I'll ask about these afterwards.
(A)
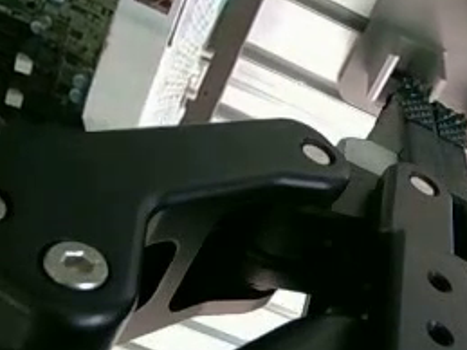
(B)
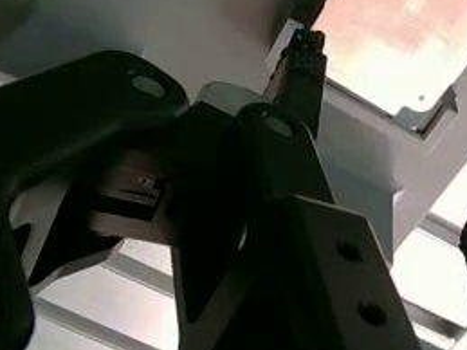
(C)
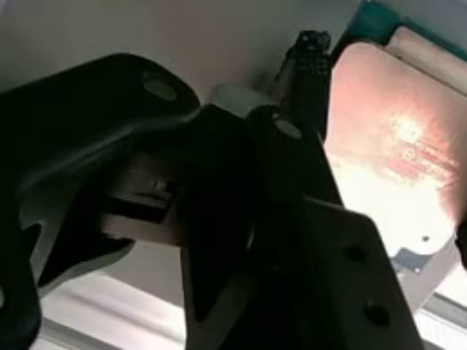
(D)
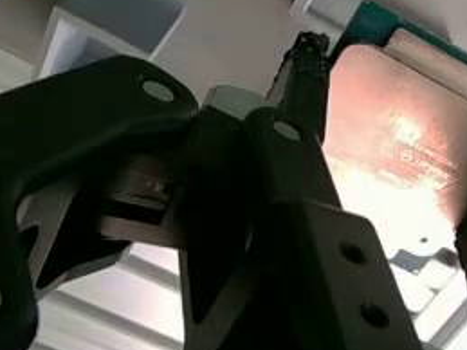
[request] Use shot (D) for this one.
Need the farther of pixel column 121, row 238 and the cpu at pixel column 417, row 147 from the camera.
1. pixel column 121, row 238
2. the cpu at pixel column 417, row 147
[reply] 2
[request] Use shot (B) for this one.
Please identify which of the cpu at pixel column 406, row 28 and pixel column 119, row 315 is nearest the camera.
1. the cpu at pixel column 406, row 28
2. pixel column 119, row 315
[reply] 1
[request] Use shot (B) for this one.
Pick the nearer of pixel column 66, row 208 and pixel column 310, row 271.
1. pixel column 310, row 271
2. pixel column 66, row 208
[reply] 1
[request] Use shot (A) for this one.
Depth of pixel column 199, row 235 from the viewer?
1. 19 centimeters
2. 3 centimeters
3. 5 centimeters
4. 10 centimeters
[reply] 4
